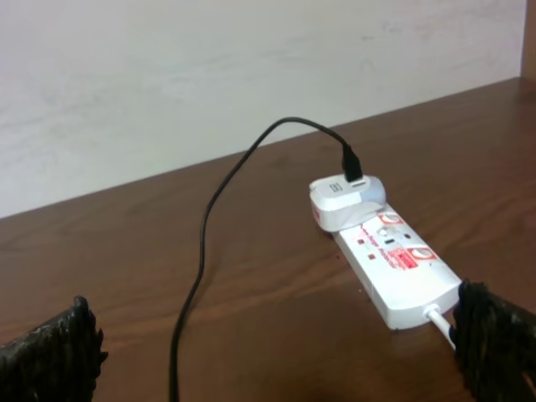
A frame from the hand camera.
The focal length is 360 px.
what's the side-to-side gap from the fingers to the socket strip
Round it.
It's 4 in right.

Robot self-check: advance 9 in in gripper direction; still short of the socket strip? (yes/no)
No

